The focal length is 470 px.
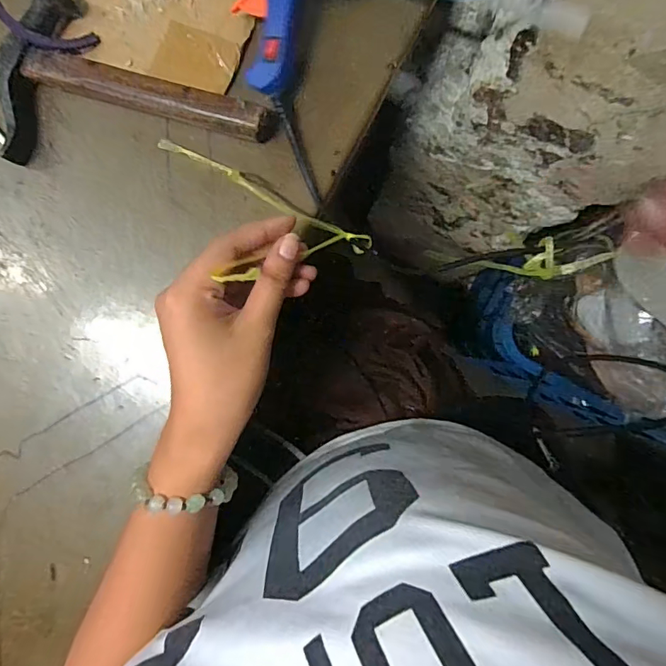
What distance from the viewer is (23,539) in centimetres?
31.3

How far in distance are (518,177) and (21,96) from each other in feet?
1.327

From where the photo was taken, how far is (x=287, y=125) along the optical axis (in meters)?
0.301

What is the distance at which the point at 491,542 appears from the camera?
18.8 cm

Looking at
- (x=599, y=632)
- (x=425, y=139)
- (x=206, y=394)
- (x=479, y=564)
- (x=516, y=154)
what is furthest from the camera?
(x=425, y=139)

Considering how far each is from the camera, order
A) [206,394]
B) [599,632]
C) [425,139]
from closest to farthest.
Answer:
[599,632] < [206,394] < [425,139]

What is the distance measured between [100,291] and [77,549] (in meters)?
0.168

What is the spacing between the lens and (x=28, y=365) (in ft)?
1.019

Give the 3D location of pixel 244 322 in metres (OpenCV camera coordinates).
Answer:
(-0.048, -0.007, 0.245)

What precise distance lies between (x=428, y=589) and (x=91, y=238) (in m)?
0.285

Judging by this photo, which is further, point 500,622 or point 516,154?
point 516,154

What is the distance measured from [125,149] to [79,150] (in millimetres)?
34

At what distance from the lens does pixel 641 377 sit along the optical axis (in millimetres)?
618

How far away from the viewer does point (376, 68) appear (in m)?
0.309

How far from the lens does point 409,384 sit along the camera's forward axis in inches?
17.28

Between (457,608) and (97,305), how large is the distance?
270 mm

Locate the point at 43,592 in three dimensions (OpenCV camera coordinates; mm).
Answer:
(-188, 166, 313)

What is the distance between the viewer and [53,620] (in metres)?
0.313

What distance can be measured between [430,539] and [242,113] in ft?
0.840

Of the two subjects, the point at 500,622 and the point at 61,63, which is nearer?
the point at 500,622

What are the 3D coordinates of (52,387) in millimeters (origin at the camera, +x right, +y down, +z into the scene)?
(-189, 34, 310)

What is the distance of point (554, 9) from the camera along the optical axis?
0.238 m

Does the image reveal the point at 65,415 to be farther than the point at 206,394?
Yes
